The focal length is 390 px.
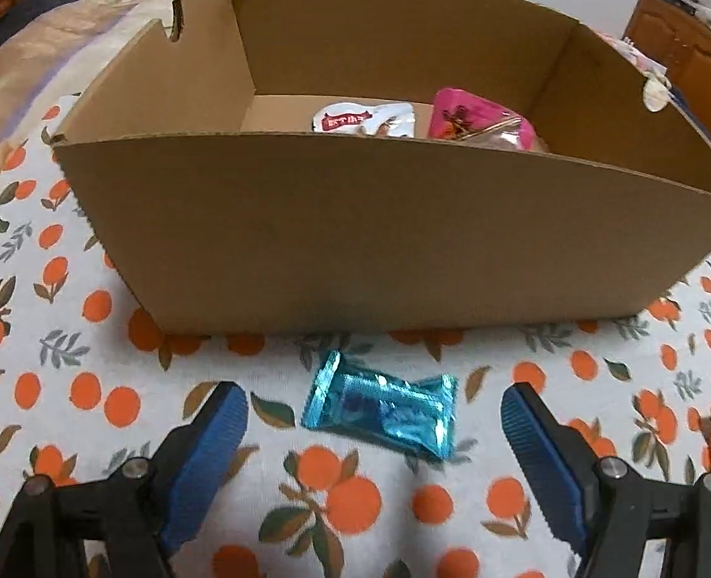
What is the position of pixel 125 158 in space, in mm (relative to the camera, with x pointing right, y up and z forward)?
(-61, 34, 86)

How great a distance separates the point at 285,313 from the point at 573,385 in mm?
165

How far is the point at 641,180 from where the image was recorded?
4.07 inches

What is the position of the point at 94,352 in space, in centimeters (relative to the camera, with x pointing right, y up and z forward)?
(-14.0, -3.4, 17.2)

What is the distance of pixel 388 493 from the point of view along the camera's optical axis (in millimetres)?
157

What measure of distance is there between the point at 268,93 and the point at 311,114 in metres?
0.050

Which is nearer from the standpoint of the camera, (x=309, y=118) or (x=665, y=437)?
(x=665, y=437)

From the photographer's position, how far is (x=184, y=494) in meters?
0.072

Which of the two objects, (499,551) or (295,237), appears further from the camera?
(499,551)

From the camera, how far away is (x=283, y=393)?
0.177m

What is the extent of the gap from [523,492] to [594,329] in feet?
0.390

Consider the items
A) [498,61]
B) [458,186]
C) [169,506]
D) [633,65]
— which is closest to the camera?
[169,506]

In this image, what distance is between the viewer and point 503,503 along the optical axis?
15.7 cm

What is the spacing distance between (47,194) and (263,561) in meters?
0.288

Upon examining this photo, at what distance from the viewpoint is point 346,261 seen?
13.6 centimetres

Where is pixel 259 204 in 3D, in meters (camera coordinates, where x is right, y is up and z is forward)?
(-0.027, 0.024, 0.106)

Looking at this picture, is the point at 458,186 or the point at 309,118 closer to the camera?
the point at 458,186

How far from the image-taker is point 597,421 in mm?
184

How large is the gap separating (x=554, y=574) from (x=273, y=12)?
408mm

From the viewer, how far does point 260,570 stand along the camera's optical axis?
0.131 m

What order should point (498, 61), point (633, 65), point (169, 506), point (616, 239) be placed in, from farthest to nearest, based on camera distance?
1. point (498, 61)
2. point (633, 65)
3. point (616, 239)
4. point (169, 506)

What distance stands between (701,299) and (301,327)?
34.5cm

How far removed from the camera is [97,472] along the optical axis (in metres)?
0.140
